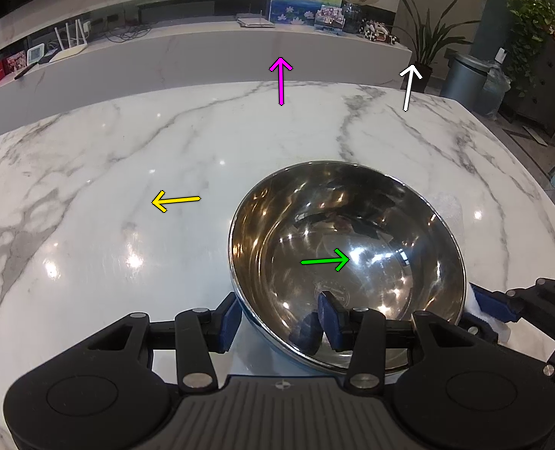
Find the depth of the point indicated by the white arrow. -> The camera is 144.3 cm from the point indicated by the white arrow.
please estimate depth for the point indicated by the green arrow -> Depth: 16.7 cm.
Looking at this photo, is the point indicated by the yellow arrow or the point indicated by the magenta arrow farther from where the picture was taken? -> It would be the point indicated by the magenta arrow.
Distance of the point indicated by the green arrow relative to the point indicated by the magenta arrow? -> Estimated: 132.2 cm.
